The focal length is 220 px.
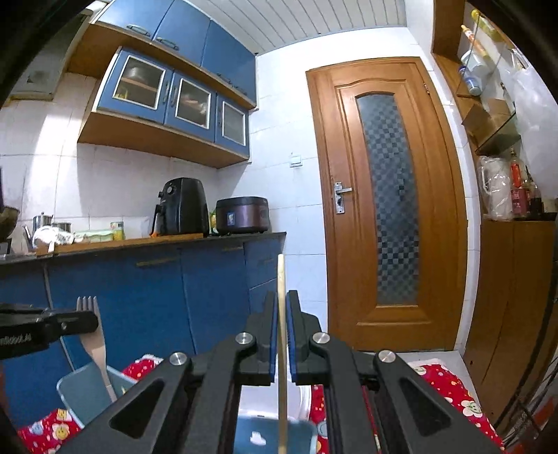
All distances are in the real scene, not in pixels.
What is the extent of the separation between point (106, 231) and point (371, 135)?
1486 mm

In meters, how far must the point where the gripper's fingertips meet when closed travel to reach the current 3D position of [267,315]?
0.040

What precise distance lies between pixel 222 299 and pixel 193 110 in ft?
3.247

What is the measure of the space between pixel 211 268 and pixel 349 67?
1.514 m

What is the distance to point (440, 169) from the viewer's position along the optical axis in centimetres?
90.1

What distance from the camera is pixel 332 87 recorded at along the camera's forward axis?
3.647 feet

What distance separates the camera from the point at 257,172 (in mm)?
1427

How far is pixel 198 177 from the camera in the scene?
138.9cm

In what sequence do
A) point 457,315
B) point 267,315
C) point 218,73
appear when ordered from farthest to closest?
point 218,73, point 457,315, point 267,315

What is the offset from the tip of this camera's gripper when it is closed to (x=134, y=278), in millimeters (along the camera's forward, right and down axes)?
(381, -423, 68)

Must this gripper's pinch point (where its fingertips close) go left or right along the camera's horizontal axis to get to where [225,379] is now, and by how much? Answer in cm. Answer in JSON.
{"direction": "left", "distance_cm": 1.7}

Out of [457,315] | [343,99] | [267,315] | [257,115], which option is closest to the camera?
[267,315]

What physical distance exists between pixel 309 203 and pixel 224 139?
26.08 inches

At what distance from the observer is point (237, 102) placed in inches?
49.83

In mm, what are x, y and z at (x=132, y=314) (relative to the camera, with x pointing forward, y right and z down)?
(491, -428, 209)

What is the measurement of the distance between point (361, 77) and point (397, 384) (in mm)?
1570

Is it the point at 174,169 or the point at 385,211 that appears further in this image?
the point at 174,169

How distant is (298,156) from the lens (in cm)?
128.7

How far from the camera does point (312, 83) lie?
1.168 m

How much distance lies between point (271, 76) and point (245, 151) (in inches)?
27.50

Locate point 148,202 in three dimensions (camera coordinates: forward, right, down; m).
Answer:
(1.032, -0.745, -0.230)

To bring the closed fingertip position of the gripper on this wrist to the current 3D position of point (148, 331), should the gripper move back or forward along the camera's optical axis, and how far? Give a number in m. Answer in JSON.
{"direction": "forward", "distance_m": 0.401}

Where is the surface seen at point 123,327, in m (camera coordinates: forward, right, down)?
(0.456, -0.446, 0.241)

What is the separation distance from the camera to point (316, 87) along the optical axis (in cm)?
115.9

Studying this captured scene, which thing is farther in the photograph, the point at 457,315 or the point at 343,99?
the point at 343,99

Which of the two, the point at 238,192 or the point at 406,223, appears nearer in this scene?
the point at 406,223

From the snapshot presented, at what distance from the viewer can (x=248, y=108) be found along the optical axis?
1.370 metres
